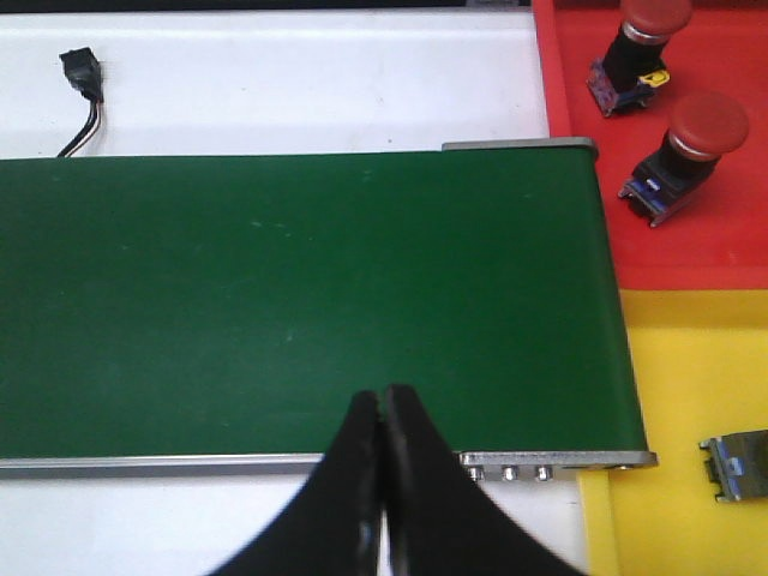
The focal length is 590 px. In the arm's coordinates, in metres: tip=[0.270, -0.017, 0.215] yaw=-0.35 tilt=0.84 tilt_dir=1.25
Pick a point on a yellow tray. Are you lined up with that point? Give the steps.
Yellow tray: at (654, 521)
Spot straight below the gripper: (409, 509)
Gap right in the picture: about 0.119 m
Gap up in the picture: about 0.000 m
Picture right, in the arm's axes = (cos(yaw), sin(yaw)) = (cos(-0.35), sin(-0.35)) = (0.939, -0.343)
Picture up, in the arm's axes = (-sin(yaw), cos(yaw)) = (0.343, 0.939)
Move = gap right * picture right + gap up * picture up = 0.119 * (0.939, -0.343) + 0.000 * (0.343, 0.939) = (0.112, -0.041) m
New position = tip + move = (0.270, -0.017) + (0.112, -0.041) = (0.382, -0.058) m
Length of the move = sqrt(0.112^2 + (-0.041)^2) = 0.119 m
Lined up (within 0.02 m)? 0.119 >= 0.02, so no
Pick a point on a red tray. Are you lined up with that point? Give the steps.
Red tray: at (711, 245)
Spot straight below the gripper: (409, 509)
Gap right in the picture: about 0.184 m
Gap up in the picture: about 0.150 m
Picture right, in the arm's axes = (cos(yaw), sin(yaw)) = (cos(-0.35), sin(-0.35)) = (0.939, -0.343)
Picture up, in the arm's axes = (-sin(yaw), cos(yaw)) = (0.343, 0.939)
Move = gap right * picture right + gap up * picture up = 0.184 * (0.939, -0.343) + 0.150 * (0.343, 0.939) = (0.224, 0.078) m
New position = tip + move = (0.270, -0.017) + (0.224, 0.078) = (0.494, 0.061) m
Length of the move = sqrt(0.224^2 + 0.078^2) = 0.237 m
Lined up (within 0.02 m)? 0.237 >= 0.02, so no
